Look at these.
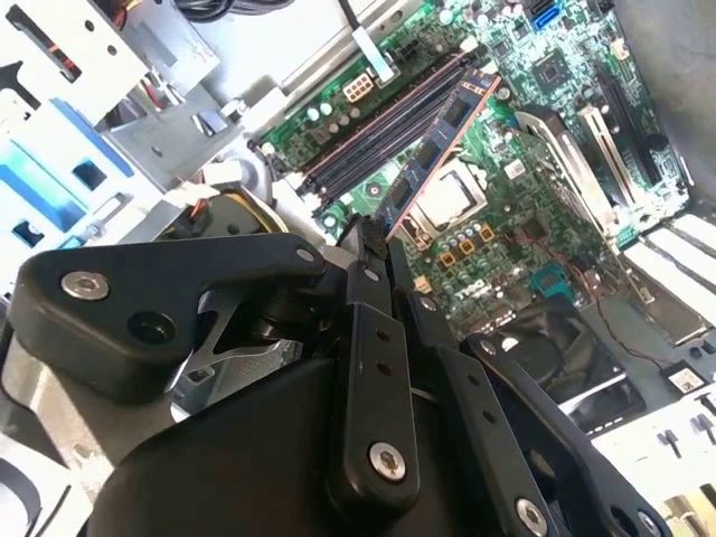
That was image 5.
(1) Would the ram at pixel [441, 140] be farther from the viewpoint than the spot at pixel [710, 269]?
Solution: no
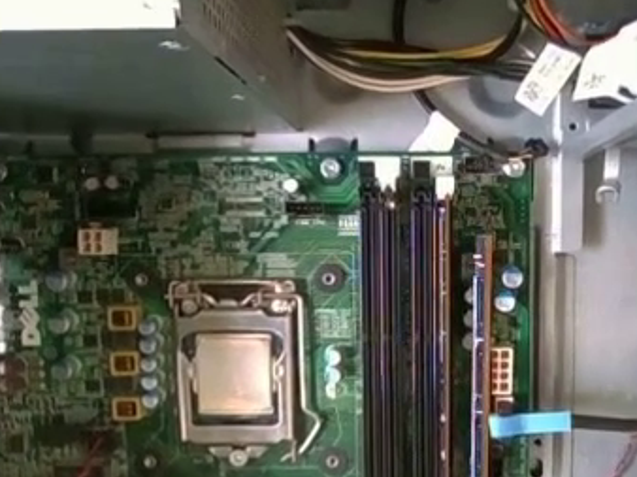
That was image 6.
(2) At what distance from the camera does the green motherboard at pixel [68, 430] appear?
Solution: 12.4 in
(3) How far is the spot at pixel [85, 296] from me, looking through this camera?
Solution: 12.3 in
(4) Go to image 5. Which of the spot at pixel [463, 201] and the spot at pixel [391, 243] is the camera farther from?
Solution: the spot at pixel [463, 201]
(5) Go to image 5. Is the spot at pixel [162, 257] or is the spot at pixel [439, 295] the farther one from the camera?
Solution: the spot at pixel [439, 295]
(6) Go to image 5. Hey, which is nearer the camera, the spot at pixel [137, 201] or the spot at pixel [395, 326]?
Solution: the spot at pixel [395, 326]
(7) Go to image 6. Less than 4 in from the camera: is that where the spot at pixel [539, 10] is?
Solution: no
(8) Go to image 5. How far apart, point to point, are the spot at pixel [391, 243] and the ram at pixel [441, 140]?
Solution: 1.7 in
